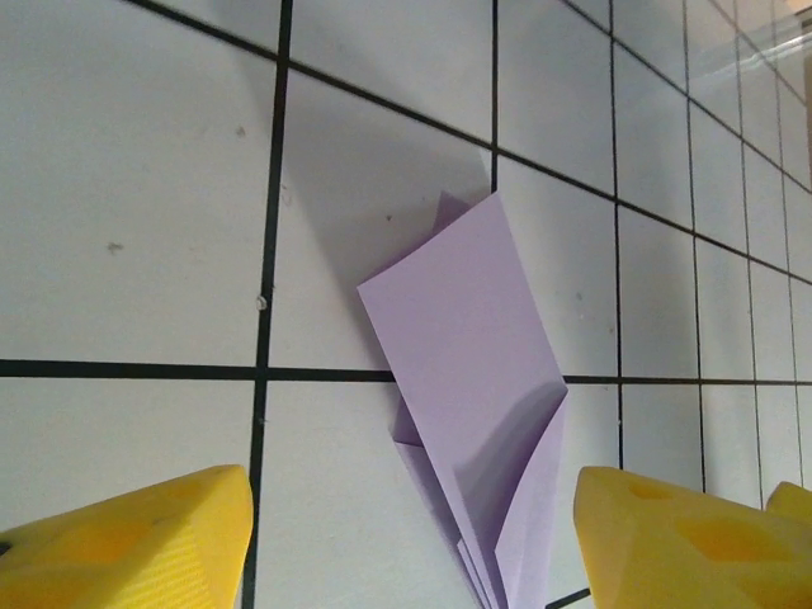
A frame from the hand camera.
Is the lavender paper plane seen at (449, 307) within a radius of 6 centimeters around the gripper fingertips?
[A] Yes
[B] No

[B] No

